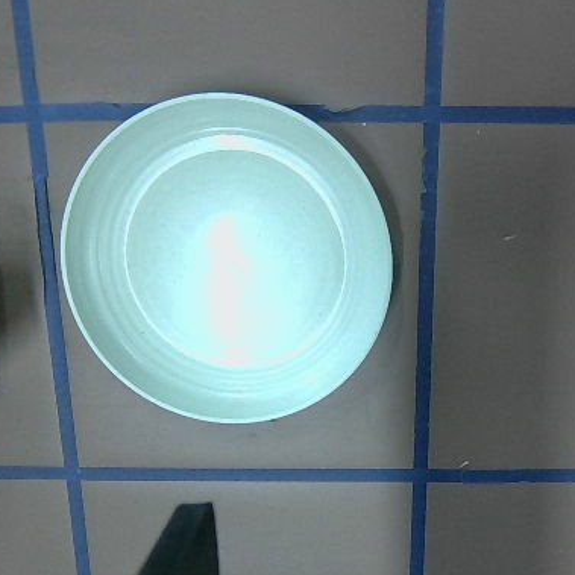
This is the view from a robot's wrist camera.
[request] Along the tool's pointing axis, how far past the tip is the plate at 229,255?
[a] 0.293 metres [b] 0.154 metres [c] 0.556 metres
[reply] [a]
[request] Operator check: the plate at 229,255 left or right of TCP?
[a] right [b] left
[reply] [b]
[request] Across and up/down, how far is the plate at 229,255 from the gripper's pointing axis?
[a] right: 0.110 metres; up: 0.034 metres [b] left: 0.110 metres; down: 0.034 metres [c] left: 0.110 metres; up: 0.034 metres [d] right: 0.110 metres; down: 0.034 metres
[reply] [c]
